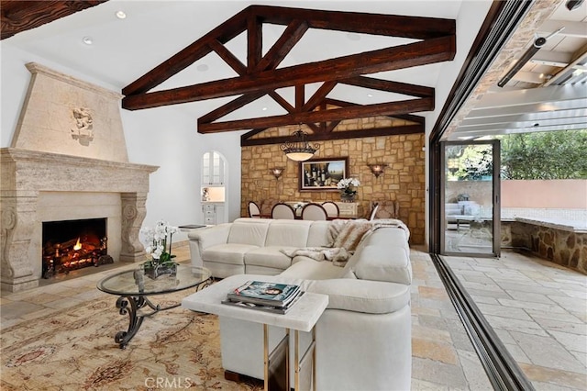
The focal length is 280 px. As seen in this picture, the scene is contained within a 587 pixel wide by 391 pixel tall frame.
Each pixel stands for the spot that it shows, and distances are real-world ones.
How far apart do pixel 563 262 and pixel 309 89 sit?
5.75 meters

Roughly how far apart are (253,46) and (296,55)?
3.74 feet

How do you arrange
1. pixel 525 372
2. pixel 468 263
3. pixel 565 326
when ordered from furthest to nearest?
1. pixel 468 263
2. pixel 565 326
3. pixel 525 372

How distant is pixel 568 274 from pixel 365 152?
447 centimetres

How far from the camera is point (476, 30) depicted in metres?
2.12

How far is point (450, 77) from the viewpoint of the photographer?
327 cm

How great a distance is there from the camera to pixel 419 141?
6832 mm

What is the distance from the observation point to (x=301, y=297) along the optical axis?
1.39 meters

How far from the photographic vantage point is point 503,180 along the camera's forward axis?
6.23m

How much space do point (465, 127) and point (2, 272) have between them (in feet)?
22.2

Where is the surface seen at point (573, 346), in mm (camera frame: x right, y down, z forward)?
(2177, 1172, 2178)

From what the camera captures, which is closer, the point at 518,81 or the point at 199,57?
the point at 518,81

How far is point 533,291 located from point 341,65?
3.63m

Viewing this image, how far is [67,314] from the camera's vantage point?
2.74m

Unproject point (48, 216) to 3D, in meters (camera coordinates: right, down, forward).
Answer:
(-3.47, 0.29, 3.96)

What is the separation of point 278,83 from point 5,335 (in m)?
3.78

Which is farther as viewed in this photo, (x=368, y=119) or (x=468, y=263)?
(x=368, y=119)

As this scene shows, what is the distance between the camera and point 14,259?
11.3 ft

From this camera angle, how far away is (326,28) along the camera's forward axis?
3518 mm

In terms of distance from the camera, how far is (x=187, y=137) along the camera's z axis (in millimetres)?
6508

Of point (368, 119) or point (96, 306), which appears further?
point (368, 119)

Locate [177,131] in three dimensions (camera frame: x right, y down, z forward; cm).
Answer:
(-257, -141, 621)

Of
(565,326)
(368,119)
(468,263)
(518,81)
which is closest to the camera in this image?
(565,326)
